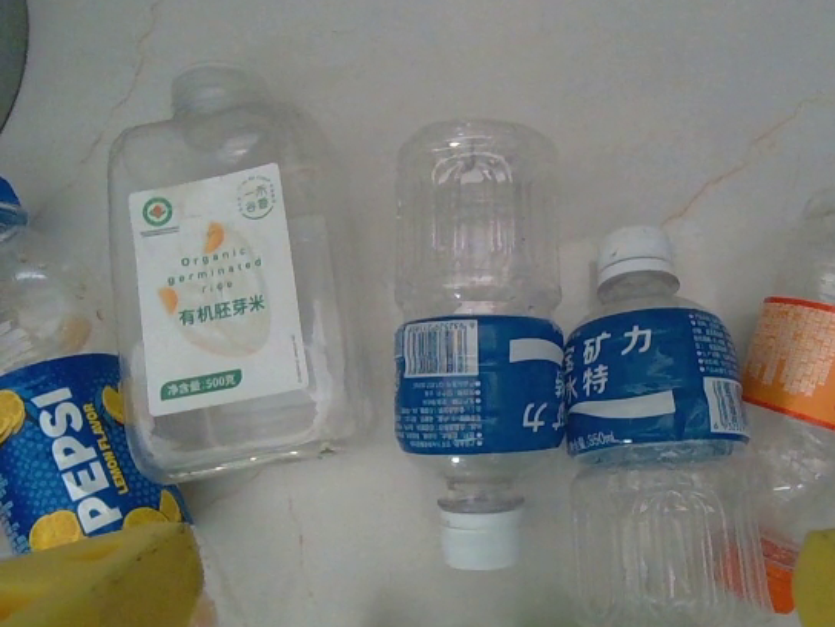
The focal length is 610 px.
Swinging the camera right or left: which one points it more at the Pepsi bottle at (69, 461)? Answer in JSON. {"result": "left"}
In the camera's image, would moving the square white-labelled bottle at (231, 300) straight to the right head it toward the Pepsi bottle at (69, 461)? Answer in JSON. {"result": "no"}
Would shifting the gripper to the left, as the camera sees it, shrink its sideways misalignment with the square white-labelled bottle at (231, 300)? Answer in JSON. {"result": "yes"}
